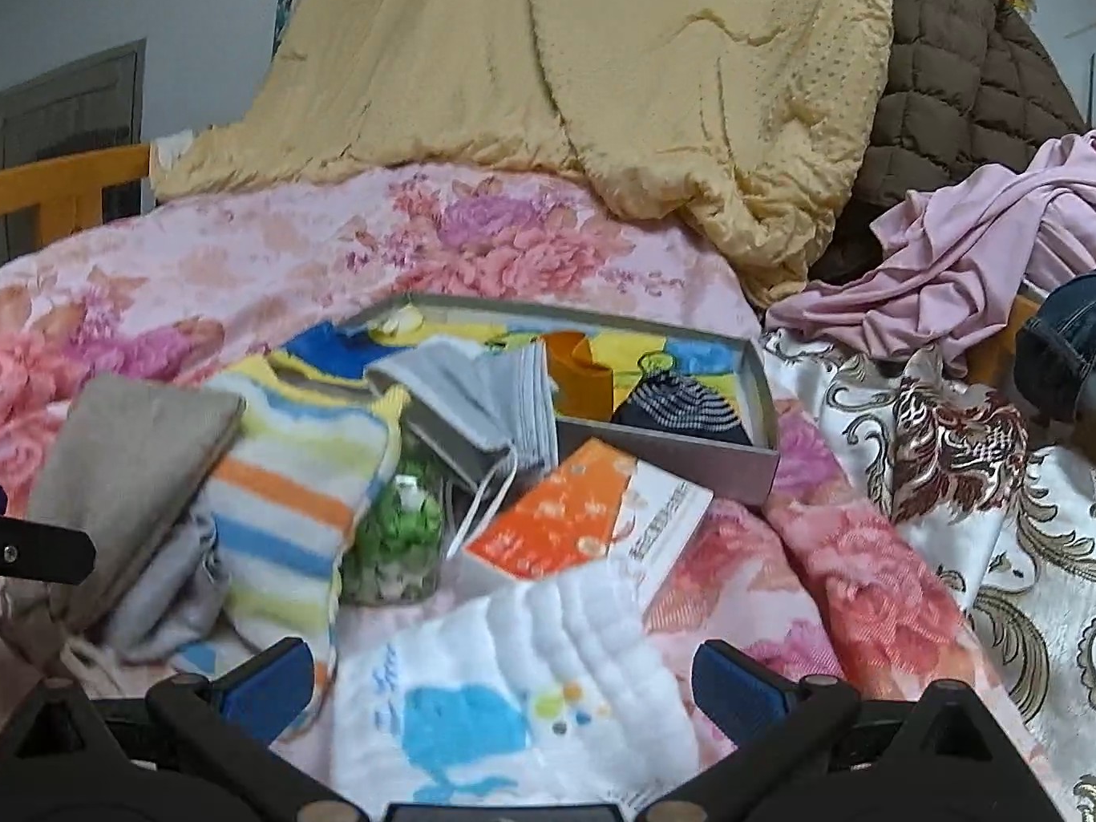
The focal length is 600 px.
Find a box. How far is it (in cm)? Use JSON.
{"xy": [605, 502], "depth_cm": 28.4}
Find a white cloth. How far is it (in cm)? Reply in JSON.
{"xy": [538, 694], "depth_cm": 20.1}
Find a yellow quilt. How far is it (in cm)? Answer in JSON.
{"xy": [707, 82], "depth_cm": 77.9}
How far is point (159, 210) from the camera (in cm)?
56.8
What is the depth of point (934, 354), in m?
0.420
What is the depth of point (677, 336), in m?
0.535
